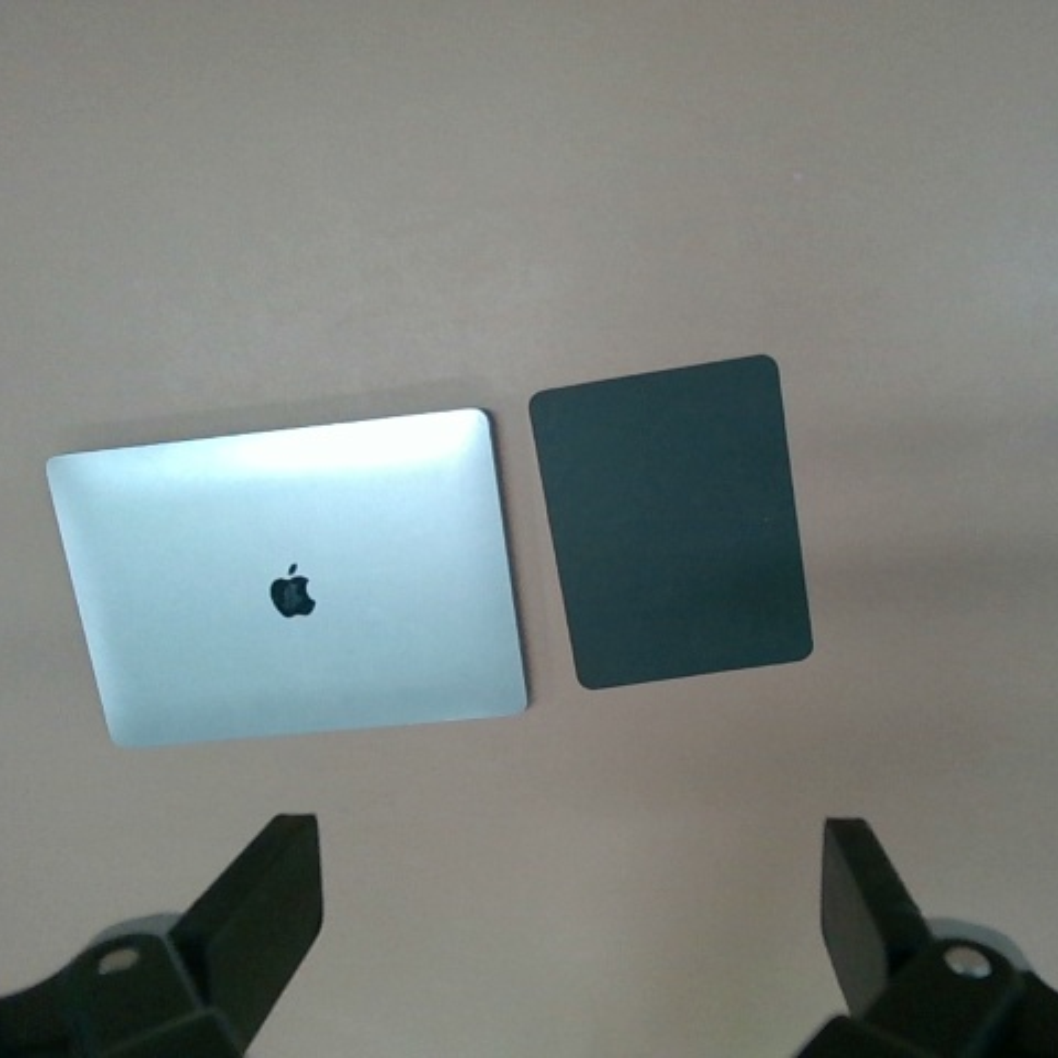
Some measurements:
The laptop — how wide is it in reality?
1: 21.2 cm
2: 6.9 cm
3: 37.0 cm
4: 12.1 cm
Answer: 1
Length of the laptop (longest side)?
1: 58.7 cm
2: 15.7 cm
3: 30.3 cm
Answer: 3
